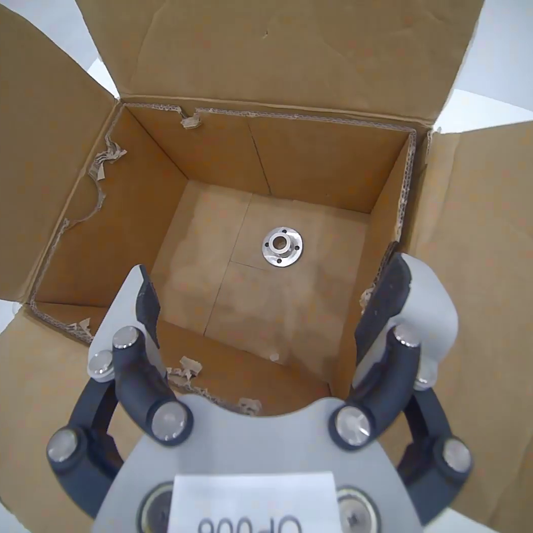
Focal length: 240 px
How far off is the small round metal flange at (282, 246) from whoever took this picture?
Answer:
334 millimeters
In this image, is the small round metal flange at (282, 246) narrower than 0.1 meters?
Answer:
yes
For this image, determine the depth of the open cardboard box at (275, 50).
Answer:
166 millimeters
